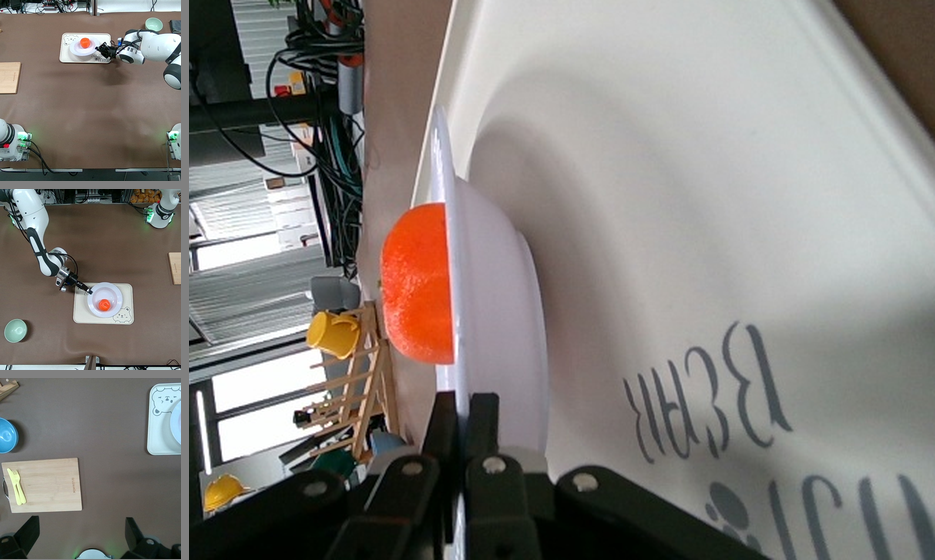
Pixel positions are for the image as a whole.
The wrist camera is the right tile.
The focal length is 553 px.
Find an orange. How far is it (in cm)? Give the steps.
Pixel: (418, 283)
Endpoints: (411, 208), (420, 360)
Apparent size = √((420 − 411)² + (360 − 208)²) = 152 px
Actual size ≈ 6.5 cm
Distance from the camera = focal length × actual size ÷ apparent size = 553 × 6.5 ÷ 152 = 23.6 cm
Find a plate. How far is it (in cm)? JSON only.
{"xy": [501, 291], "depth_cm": 17.9}
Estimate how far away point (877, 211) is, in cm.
10.0
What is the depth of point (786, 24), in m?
0.109
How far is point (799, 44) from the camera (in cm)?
10.7
